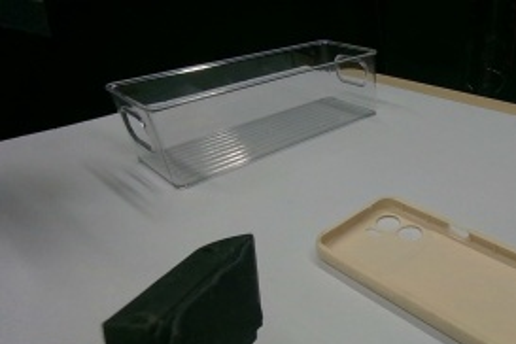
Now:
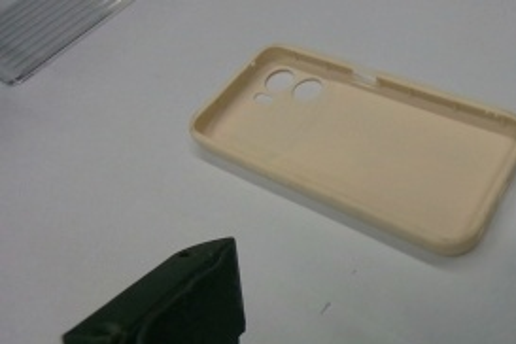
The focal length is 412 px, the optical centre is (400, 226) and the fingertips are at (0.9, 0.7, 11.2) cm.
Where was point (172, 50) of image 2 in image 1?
[306, 187]
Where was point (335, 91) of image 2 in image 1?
[432, 238]
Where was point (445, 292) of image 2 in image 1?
out of view
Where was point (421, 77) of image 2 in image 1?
[503, 241]
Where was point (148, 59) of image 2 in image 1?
[286, 189]
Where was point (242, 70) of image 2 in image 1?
[362, 210]
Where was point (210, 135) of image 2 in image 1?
[331, 249]
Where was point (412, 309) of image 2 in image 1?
out of view
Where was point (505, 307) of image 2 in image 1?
out of view
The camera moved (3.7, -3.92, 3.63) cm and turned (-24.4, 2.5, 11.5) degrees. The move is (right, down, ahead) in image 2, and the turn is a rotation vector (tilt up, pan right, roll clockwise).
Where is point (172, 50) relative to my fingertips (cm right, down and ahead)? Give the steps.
In image 1: (306, 187)
Lens distortion: small
Without the rotation = (306, 187) rotated by (24.4, -2.5, -11.5) degrees = (246, 16)
Shift in x = 246 - 172 = 74 px
Pixels from centre = 246 - 400 = -154 px
Depth = (focal length × move right - pixels from centre × move ahead) / shift = (412 × 3.7 - (-154) × 3.63) / 74 = (1524.4 - (-559.02)) / 74 = 2083.42 / 74 = 28.2 cm
Right of the camera = (x - centre x) × depth / focal length = (172 - 400) × 28.2 / 412 = -15.6 cm
Down from the camera = (y - centre y) × depth / focal length = (50 - 226) × 28.2 / 412 = -12.0 cm
Offset = (right, down, depth) - fingertips = (-15.6, -12.0, 28.2) - (0.9, 0.7, 11.2) = (-16.5, -12.7, 17.0) cm
Between the fingers? no
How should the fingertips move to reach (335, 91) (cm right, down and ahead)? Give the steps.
In image 1: (432, 238)
Lens distortion: small
Without the rotation = (432, 238) rotated by (24.4, -2.5, -11.5) degrees = (399, 49)
Shift in x = 399 - 335 = 64 px
Pixels from centre = 399 - 400 = -1 px
Depth = (focal length × move right - pixels from centre × move ahead) / shift = (412 × 3.7 - (-1) × 3.63) / 64 = (1524.4 - (-3.63)) / 64 = 1528.03 / 64 = 23.9 cm
Right of the camera = (x - centre x) × depth / focal length = (335 - 400) × 23.9 / 412 = -3.8 cm
Down from the camera = (y - centre y) × depth / focal length = (91 - 226) × 23.9 / 412 = -7.8 cm
Offset = (right, down, depth) - fingertips = (-3.8, -7.8, 23.9) - (0.9, 0.7, 11.2) = (-4.7, -8.5, 12.7) cm
Between the fingers? no
